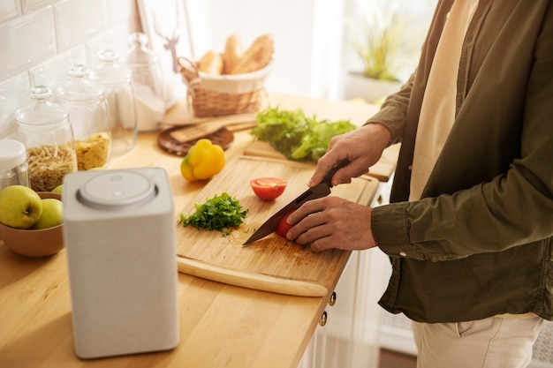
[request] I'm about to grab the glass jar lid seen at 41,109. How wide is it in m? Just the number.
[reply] 0.10
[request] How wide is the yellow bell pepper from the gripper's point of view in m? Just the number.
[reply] 0.08
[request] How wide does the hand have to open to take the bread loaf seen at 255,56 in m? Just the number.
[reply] 0.06
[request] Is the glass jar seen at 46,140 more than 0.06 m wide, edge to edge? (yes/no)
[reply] yes
